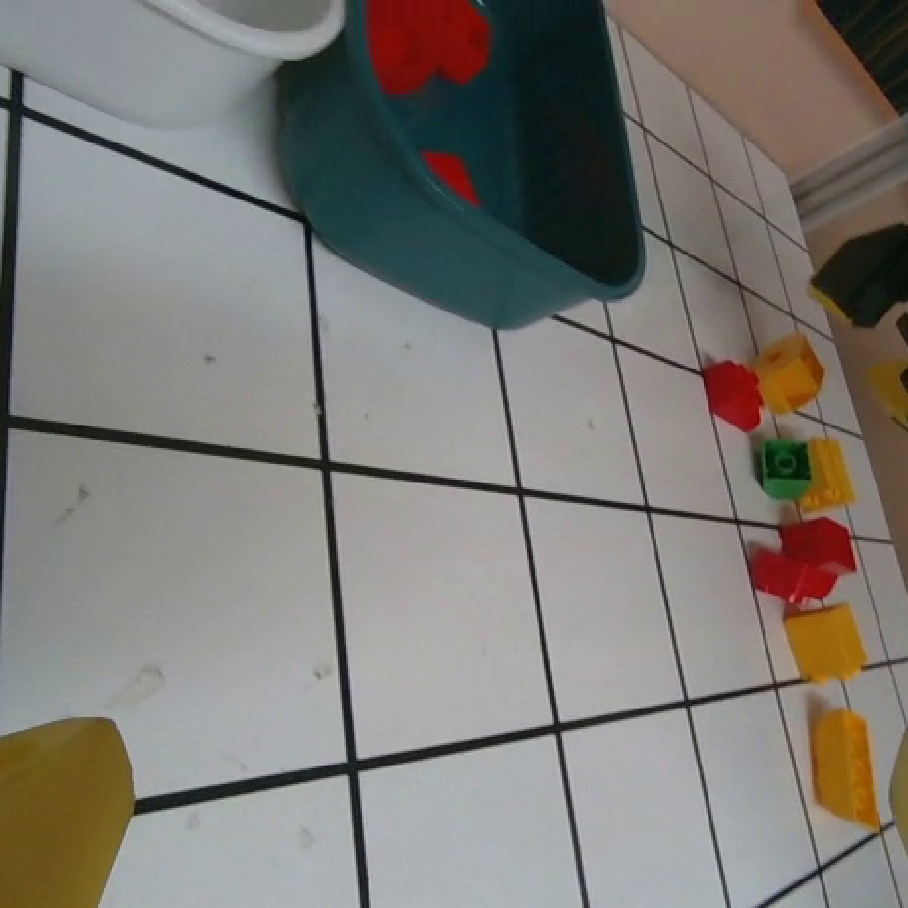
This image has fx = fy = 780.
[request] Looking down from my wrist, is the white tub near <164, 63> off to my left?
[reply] Yes
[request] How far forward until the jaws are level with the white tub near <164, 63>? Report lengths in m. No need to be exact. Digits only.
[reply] 0.19
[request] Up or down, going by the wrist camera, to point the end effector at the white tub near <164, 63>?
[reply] up
